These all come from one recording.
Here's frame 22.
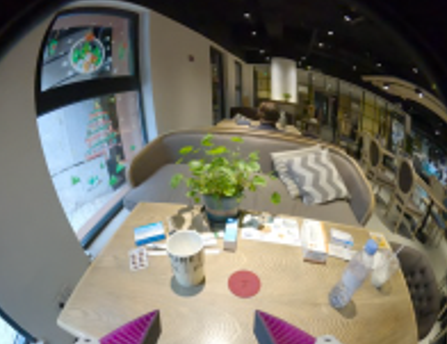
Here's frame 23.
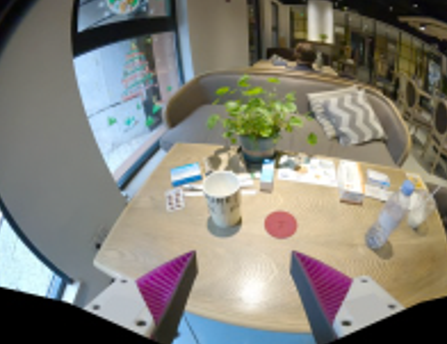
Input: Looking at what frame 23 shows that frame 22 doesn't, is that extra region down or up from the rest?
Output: down
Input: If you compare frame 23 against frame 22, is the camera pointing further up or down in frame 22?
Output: up
